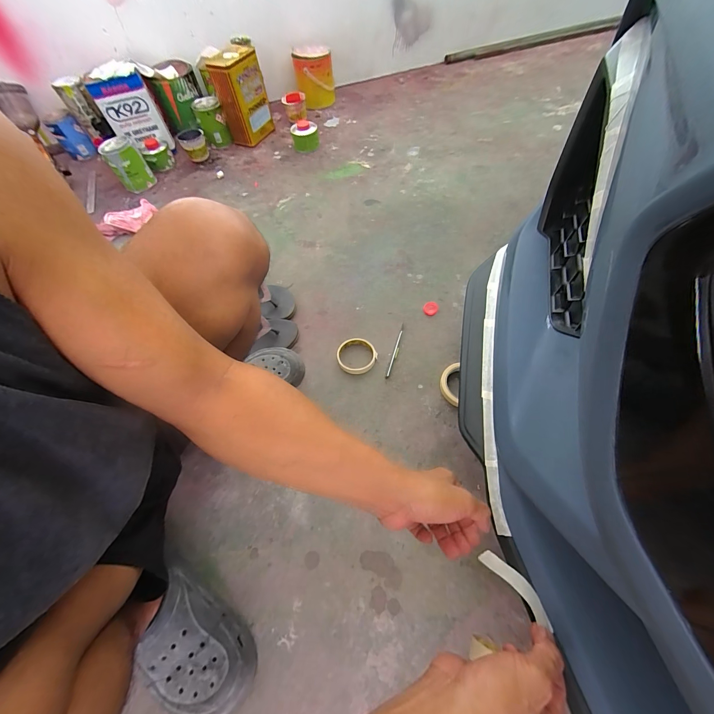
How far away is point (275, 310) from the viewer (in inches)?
29.90

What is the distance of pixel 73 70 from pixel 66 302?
1584 millimetres

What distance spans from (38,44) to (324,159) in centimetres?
101.5

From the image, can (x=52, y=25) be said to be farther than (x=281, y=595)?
Yes

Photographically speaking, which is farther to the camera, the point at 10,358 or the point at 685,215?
the point at 10,358

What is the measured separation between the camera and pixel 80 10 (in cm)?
103.4

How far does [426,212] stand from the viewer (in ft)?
3.021

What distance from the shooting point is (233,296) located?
1.170 ft

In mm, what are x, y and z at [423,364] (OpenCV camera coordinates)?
(145, 16, 680)

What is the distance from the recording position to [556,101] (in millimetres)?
1234

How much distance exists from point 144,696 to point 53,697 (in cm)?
34.7

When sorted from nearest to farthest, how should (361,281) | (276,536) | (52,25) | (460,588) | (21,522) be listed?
(21,522) < (460,588) < (276,536) < (361,281) < (52,25)

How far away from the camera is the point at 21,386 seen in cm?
17.1

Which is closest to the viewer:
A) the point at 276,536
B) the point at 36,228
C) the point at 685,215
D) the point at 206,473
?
the point at 685,215

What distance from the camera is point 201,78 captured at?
3.750 ft

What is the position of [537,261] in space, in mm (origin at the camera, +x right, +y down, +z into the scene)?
(277, -146, 474)

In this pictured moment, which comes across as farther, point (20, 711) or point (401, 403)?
point (401, 403)

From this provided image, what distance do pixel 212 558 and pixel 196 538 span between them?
47 mm

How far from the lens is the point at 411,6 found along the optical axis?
121.0cm

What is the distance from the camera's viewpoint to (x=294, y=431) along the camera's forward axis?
29.3 centimetres

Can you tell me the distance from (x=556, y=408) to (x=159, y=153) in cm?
147.2

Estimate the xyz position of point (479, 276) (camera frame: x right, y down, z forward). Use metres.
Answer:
(0.216, -0.142, 0.544)

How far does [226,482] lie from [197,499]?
0.059 m
